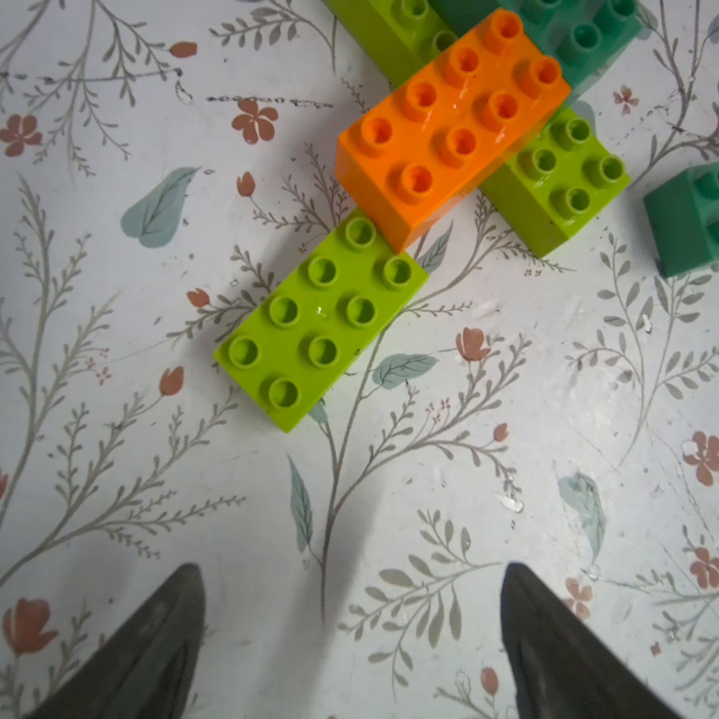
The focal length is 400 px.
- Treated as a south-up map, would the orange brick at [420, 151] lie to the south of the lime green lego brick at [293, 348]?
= yes
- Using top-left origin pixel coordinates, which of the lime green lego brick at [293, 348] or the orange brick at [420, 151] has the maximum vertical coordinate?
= the lime green lego brick
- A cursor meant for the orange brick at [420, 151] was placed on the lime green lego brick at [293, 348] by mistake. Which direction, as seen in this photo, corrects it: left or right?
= right
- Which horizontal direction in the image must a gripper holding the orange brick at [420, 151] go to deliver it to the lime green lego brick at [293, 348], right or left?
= left
